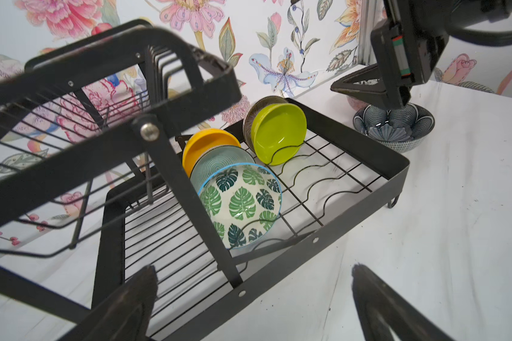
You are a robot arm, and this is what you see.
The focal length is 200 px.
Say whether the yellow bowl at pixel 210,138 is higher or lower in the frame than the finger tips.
higher

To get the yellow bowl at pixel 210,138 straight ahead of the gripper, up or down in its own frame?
down

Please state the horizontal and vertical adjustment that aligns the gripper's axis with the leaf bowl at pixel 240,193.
left: 0.7 inches, down: 3.7 inches

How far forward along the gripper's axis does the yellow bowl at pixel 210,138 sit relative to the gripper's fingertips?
10.6 inches

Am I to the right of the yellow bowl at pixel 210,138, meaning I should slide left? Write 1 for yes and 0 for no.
1

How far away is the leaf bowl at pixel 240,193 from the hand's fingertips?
8.8 inches

